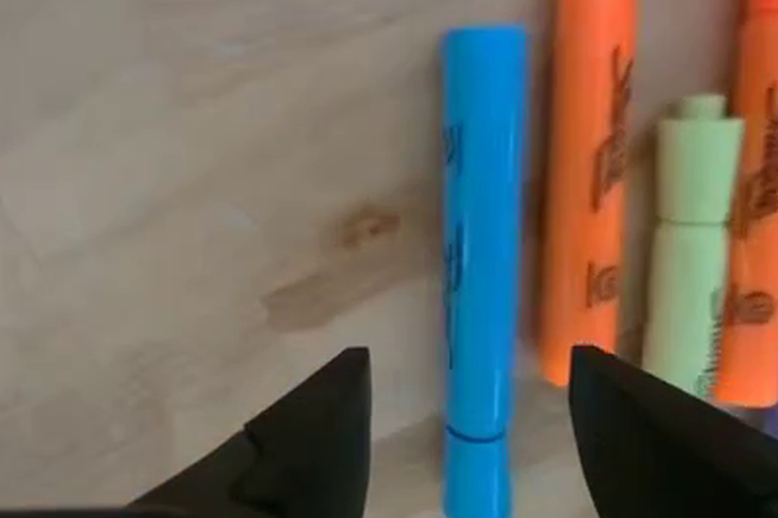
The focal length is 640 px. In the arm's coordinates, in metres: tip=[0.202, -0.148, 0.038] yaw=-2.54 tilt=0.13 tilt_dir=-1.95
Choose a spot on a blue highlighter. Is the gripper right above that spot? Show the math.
Blue highlighter: pixel (481, 272)
Where the gripper would land: (423, 274)
Gap right in the image ≈ 0.012 m
Gap up in the image ≈ 0.005 m
Image right, in the arm's axes = (cos(yaw), sin(yaw)) = (cos(-2.54), sin(-2.54)) = (-0.824, -0.566)
Image up, in the arm's axes = (-sin(yaw), cos(yaw)) = (0.566, -0.824)
Move = gap right * image right + gap up * image up = 0.012 * (-0.824, -0.566) + 0.005 * (0.566, -0.824) = (-0.007, -0.011) m
Goal = tip + move = (0.202, -0.148) + (-0.007, -0.011) = (0.195, -0.159) m
Length of the move = sqrt((-0.007)^2 + (-0.011)^2) = 0.013 m
Lined up (within 0.02 m)? 0.013 < 0.02, so yes
